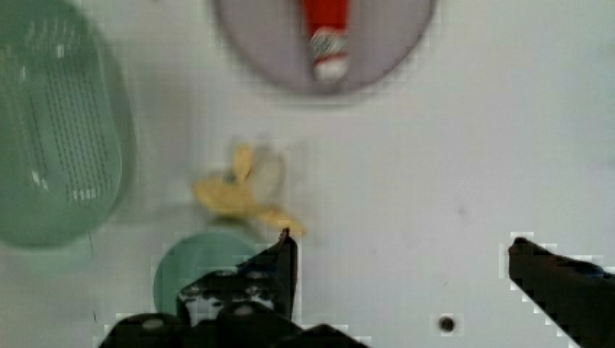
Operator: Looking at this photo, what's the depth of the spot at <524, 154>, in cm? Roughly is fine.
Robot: Around 47 cm.
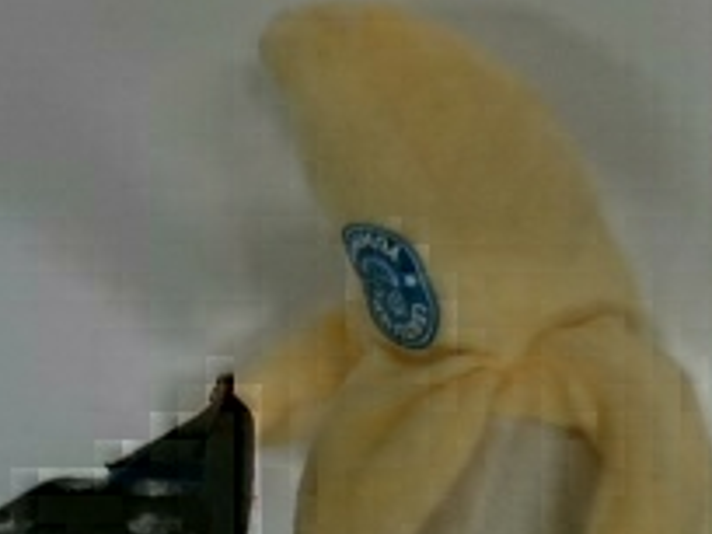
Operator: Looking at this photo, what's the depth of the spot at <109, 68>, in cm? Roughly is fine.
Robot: Around 19 cm.
